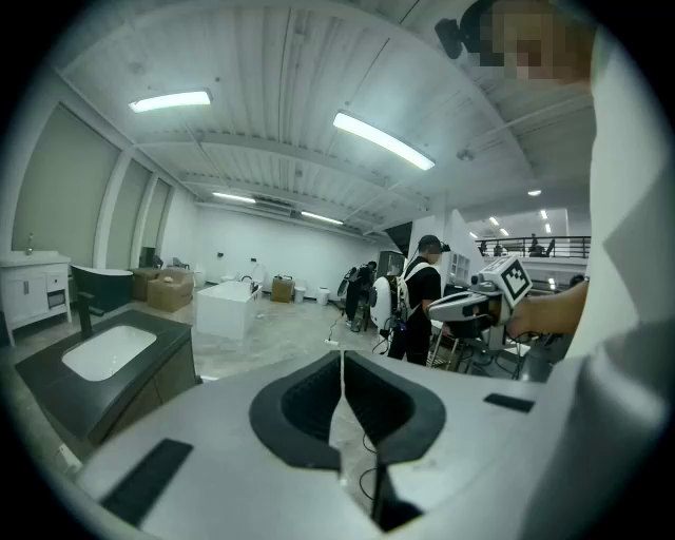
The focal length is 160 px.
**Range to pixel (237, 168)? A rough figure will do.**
2.58 m

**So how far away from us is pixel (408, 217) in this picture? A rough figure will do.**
3.35 m

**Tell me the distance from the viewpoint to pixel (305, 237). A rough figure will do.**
5.07 m

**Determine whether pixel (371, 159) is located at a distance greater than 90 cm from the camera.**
Yes

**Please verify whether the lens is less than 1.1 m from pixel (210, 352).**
No

